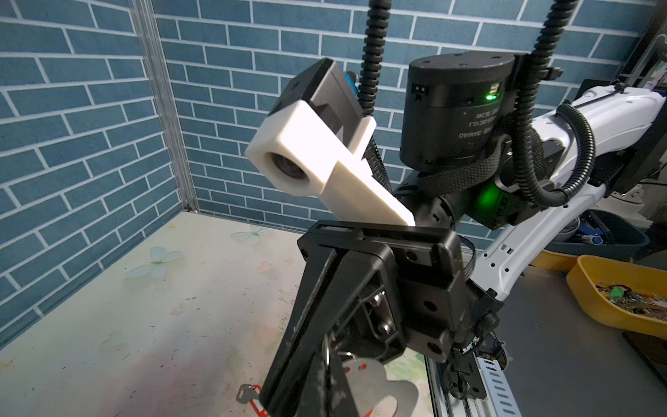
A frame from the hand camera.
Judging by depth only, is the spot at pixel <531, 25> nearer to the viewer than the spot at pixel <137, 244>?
Yes
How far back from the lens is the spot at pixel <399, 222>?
About 129 mm
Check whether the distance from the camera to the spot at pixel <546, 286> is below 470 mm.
No
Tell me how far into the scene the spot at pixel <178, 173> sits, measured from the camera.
About 729 mm
